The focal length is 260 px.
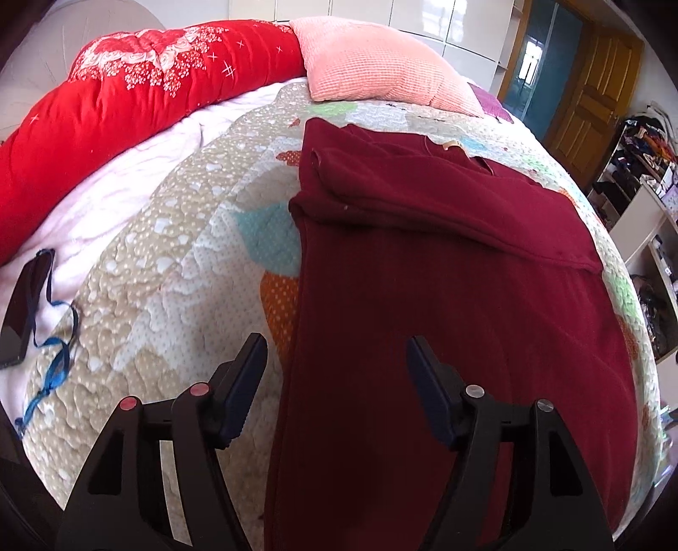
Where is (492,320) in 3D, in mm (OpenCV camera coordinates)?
(112, 30, 160)

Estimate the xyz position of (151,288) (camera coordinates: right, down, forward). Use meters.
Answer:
(-0.135, 0.008, 0.158)

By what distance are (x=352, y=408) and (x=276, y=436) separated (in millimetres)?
43

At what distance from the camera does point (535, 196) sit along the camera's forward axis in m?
0.248

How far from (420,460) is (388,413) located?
0.033 m

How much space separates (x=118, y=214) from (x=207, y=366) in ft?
0.730

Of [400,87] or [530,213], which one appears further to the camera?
[400,87]

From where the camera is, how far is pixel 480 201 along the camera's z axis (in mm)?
213

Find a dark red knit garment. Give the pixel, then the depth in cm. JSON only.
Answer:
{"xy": [445, 297], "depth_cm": 16.7}

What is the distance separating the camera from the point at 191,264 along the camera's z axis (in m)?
0.176

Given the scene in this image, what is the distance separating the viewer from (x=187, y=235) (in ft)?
0.621

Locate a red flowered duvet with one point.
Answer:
(127, 110)

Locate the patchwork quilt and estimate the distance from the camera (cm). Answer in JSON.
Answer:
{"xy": [170, 263], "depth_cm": 17.3}

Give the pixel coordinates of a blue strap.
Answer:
[54, 379]

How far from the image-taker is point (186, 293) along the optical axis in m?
0.161

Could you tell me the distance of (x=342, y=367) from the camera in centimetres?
13.6

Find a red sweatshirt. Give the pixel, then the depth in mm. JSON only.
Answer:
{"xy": [424, 199], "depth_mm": 197}

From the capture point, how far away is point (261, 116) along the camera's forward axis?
0.354 m

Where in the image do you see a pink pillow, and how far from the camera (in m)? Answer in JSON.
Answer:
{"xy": [382, 68], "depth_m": 0.360}

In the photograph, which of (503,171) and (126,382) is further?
(503,171)

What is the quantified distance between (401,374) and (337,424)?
1.79 inches

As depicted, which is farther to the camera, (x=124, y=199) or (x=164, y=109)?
(x=164, y=109)

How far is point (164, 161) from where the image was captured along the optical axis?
0.906ft
